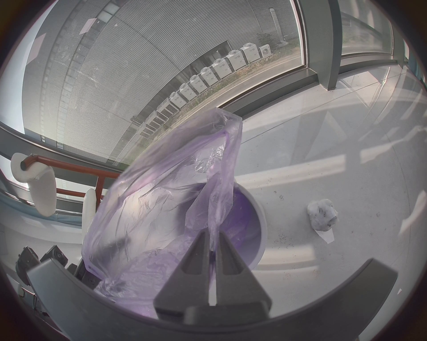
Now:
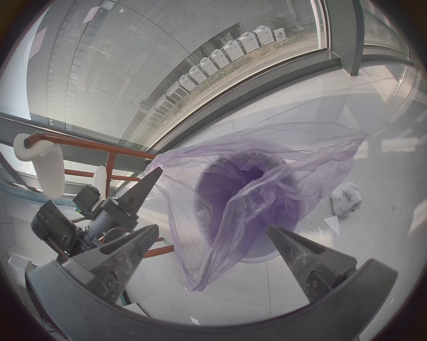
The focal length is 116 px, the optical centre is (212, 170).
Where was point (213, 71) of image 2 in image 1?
[202, 88]
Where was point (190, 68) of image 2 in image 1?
[180, 85]
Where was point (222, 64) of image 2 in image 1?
[211, 81]
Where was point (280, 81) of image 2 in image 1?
[265, 99]
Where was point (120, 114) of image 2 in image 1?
[113, 127]
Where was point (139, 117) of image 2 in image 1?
[130, 132]
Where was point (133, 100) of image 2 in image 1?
[126, 115]
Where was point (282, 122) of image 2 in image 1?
[266, 140]
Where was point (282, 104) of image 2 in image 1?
[266, 122]
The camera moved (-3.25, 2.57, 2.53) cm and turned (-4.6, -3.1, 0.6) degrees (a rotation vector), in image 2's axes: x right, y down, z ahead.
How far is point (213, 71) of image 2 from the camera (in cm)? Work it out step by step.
Match in image 1: (202, 88)
Lens distortion: too large to triangulate
Depth ≈ 39.9 cm
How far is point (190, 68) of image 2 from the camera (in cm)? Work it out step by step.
Match in image 1: (180, 85)
Lens distortion: too large to triangulate
Depth ≈ 37.3 cm
